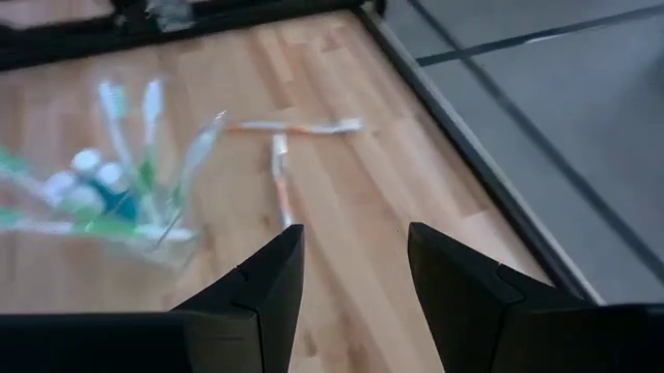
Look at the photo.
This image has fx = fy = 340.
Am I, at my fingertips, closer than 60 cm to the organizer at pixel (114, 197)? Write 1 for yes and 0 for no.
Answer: 1
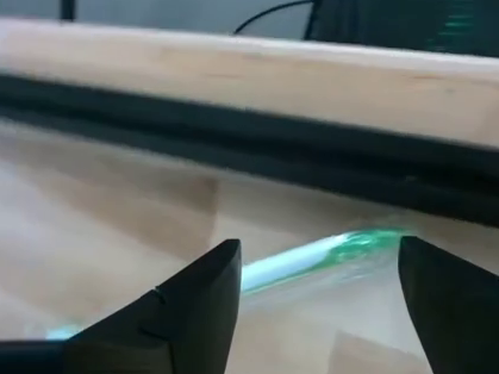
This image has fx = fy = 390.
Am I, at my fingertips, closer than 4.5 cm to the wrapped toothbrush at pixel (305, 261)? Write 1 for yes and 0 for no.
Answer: 1
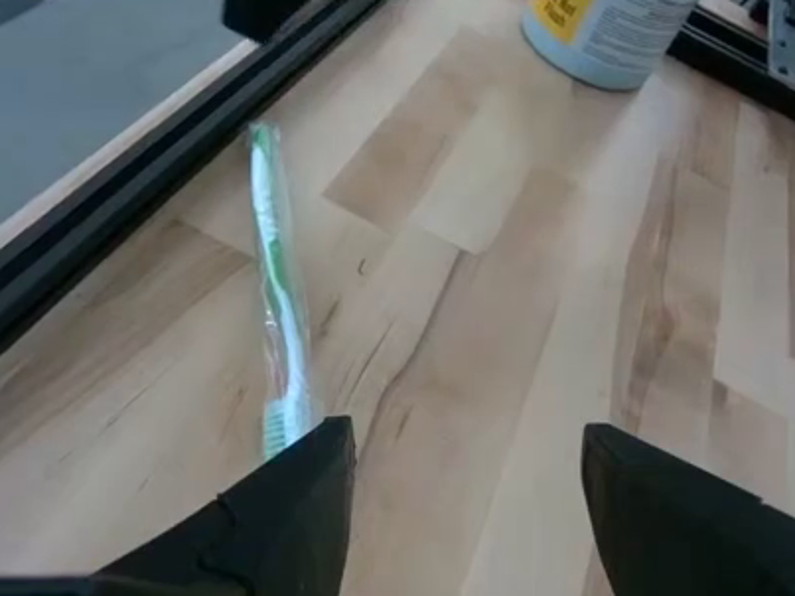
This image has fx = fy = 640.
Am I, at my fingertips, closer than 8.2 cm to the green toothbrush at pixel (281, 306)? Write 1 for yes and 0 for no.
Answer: 0
